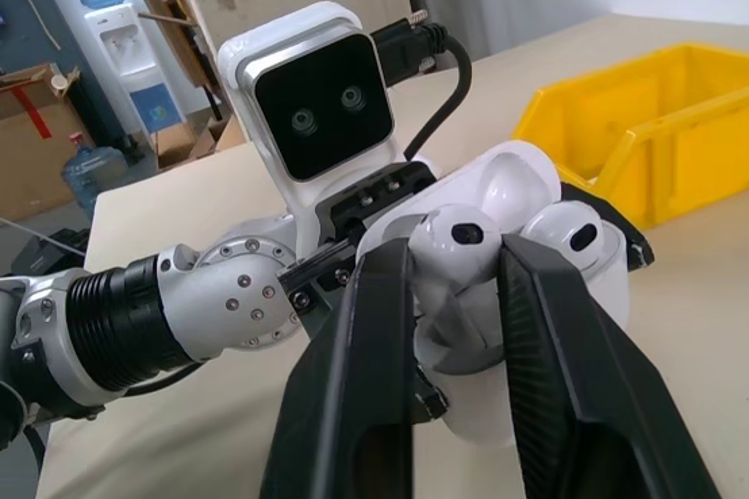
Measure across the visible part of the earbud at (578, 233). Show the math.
True span ≈ 1.6 cm
Edges: (541, 212), (603, 248)
Span in the image = sqrt((603 - 541)^2 + (248 - 212)^2) = 72 px
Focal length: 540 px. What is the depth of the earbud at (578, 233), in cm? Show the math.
Distance = focal length * true span / span in the image = 540 * 1.6 / 72 = 12.0 cm
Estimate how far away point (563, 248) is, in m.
0.115
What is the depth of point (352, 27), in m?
0.170
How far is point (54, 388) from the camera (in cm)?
22.4
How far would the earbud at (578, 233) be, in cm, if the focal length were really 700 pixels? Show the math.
Distance = focal length * true span / span in the image = 700 * 1.6 / 72 = 15.6 cm
